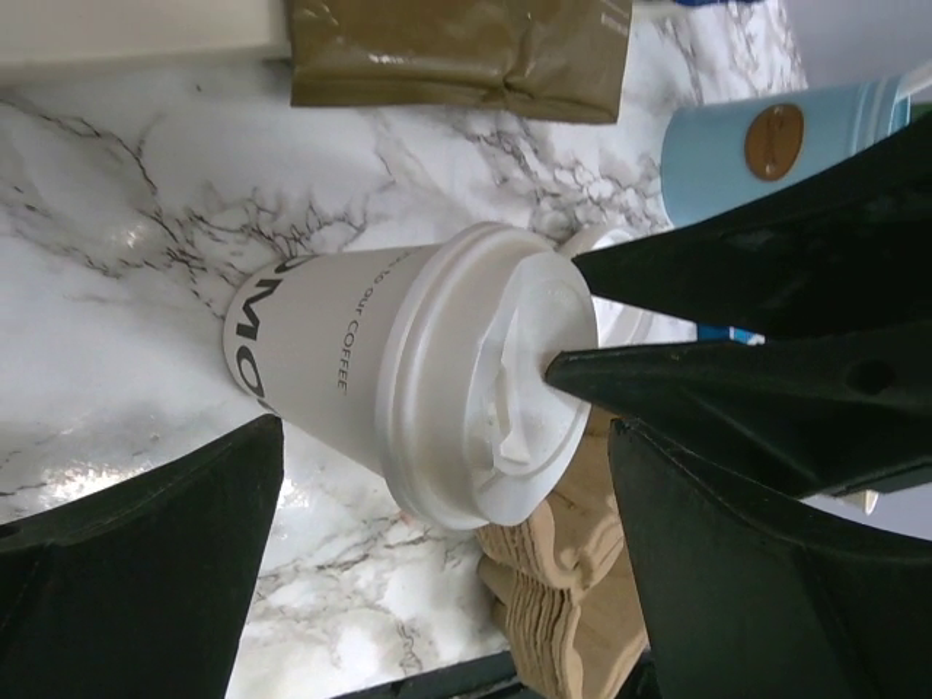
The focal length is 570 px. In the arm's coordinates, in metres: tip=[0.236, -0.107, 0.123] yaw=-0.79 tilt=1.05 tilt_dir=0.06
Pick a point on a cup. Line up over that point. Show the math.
Cup: pixel (335, 350)
Spot straight below the gripper: (445, 428)
Error right in the picture ~ -0.014 m
Error up in the picture ~ 0.019 m
Picture right, in the arm's axes = (cos(yaw), sin(yaw)) = (cos(-0.79), sin(-0.79)) = (0.704, -0.710)
Picture up, in the arm's axes = (-sin(yaw), cos(yaw)) = (0.710, 0.704)
Move = error right * picture right + error up * picture up = -0.014 * (0.704, -0.710) + 0.019 * (0.710, 0.704) = (0.004, 0.023) m
Goal = tip + move = (0.236, -0.107) + (0.004, 0.023) = (0.240, -0.084) m
Length of the move = sqrt(0.004**2 + 0.023**2) = 0.023 m
Lined up already (within 0.02 m)? 0.023 >= 0.02, so no
